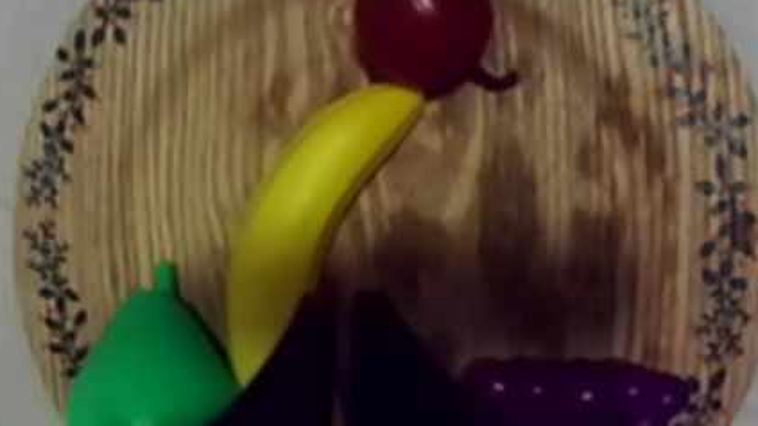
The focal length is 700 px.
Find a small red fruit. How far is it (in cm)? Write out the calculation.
Location: (420, 17)
Edge pixels: (356, 31), (491, 12)
Apparent span = sqrt((491 - 356)**2 + (31 - 12)**2) = 136 px
Actual span ~ 4.9 cm
Distance from the camera = focal length * actual span / apparent span = 700 * 4.9 / 136 = 25.2 cm
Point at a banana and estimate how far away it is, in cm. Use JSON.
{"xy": [300, 206], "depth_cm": 25.1}
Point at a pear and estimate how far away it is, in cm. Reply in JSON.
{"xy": [144, 401], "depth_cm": 24.1}
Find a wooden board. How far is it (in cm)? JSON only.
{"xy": [574, 179], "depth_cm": 26.1}
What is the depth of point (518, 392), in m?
0.235
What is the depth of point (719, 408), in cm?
23.6
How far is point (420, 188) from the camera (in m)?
0.275
